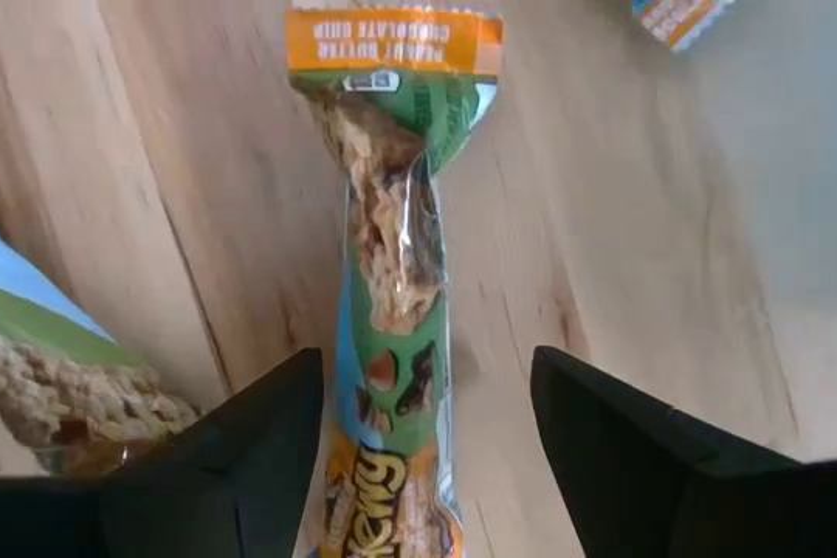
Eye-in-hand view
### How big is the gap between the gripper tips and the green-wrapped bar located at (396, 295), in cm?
2.4 cm

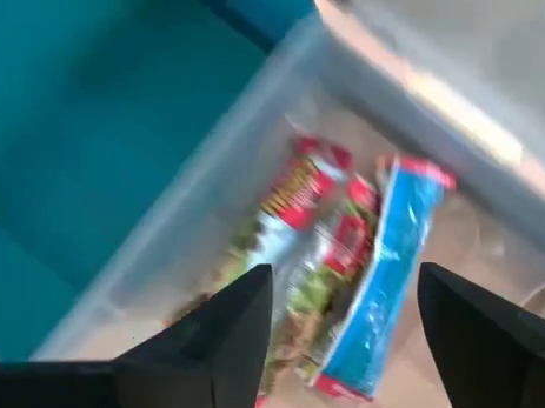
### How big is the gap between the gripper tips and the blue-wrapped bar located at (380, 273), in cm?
6.9 cm

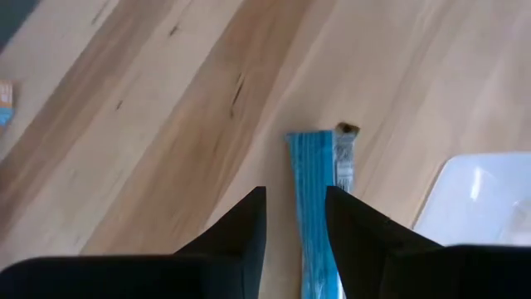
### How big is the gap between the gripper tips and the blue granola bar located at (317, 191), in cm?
3.2 cm

